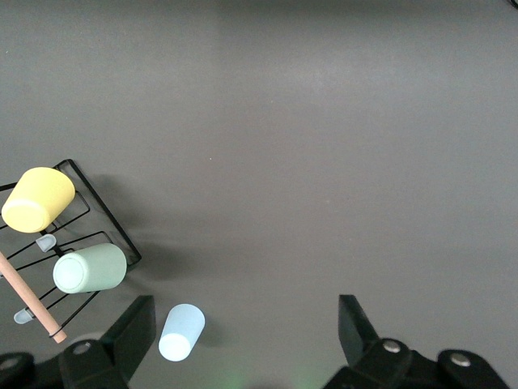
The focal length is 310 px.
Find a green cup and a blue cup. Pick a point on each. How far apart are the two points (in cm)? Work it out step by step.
Green cup: pixel (90, 268), depth ~ 44.6 cm
Blue cup: pixel (182, 332), depth ~ 55.8 cm
Difference in the image plane ~ 17.5 cm
Depth difference = 55.8 - 44.6 = 11.2 cm
Straight-line distance = sqrt(difference in the image plane**2 + depth difference**2) = sqrt(17.5**2 + 11.2**2) = 20.8 cm
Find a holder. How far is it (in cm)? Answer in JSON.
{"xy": [103, 221], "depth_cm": 59.1}
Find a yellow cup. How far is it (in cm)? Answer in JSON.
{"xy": [37, 199], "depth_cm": 43.0}
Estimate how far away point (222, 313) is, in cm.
63.2
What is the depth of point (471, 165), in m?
0.556
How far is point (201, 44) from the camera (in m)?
0.517
